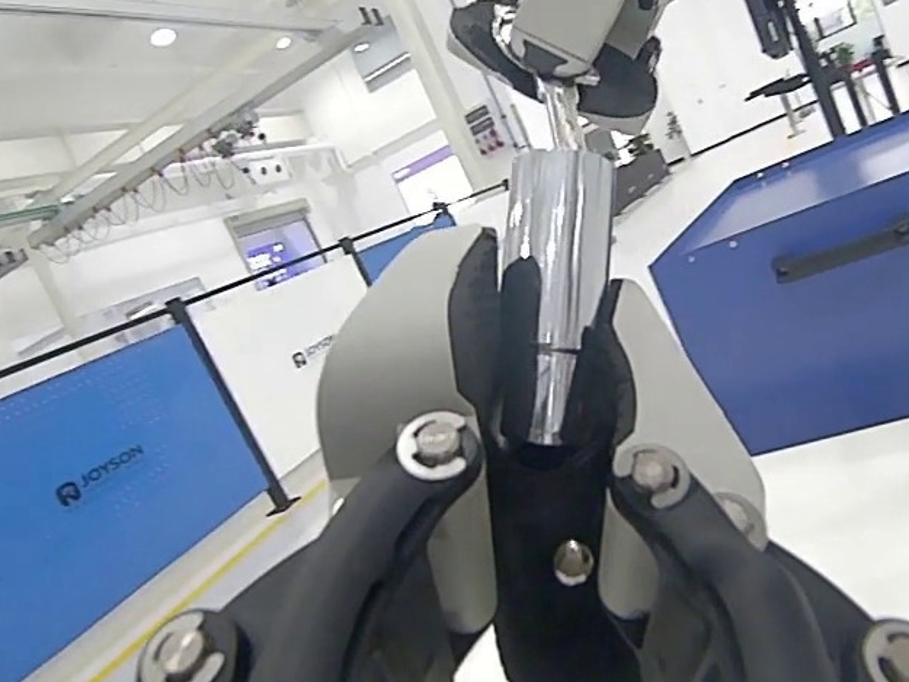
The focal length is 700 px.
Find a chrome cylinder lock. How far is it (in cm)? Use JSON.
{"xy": [562, 246], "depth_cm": 12.1}
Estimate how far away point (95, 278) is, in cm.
593.9
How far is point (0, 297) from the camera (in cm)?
571.3
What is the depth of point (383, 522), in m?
0.084
